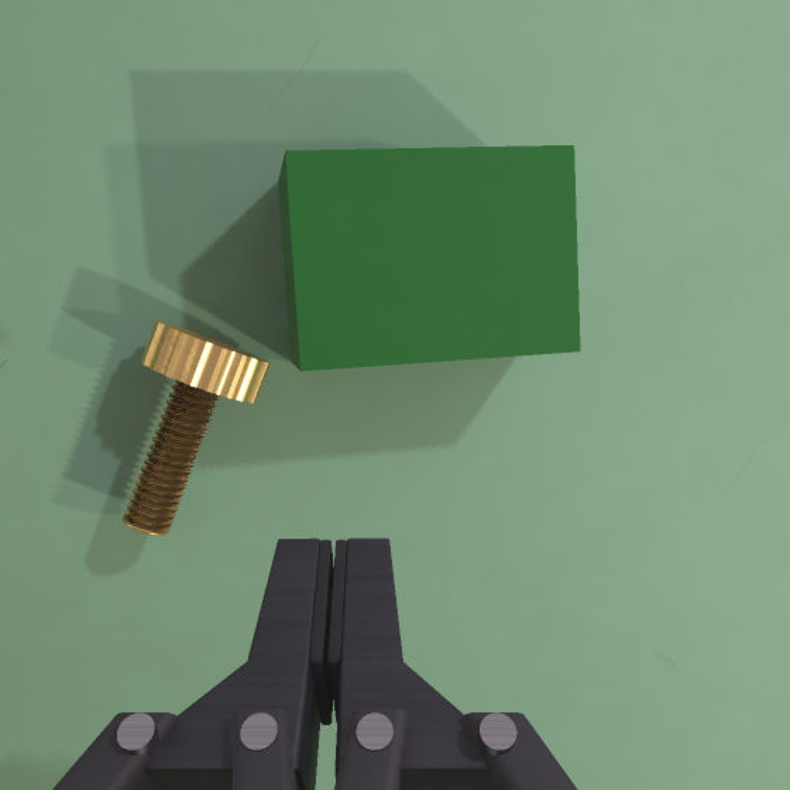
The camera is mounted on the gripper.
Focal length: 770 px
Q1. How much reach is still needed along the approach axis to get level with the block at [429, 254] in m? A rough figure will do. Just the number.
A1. 0.07

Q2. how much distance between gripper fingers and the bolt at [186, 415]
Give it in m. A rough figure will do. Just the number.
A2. 0.07

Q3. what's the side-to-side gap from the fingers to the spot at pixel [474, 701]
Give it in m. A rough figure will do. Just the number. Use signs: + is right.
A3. +0.03

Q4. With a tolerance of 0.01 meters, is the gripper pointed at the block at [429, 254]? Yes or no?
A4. No.

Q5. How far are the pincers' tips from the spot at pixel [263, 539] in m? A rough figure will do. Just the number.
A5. 0.09

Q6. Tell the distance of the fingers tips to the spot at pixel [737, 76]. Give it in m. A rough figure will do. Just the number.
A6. 0.19

